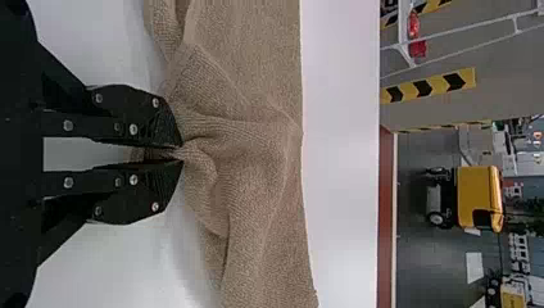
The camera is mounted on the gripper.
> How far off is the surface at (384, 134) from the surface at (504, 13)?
approx. 1.2 m
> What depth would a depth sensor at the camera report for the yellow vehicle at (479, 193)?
approx. 3.2 m
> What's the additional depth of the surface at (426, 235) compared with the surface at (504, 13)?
approx. 1.8 m
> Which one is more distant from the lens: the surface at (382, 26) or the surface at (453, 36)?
the surface at (382, 26)
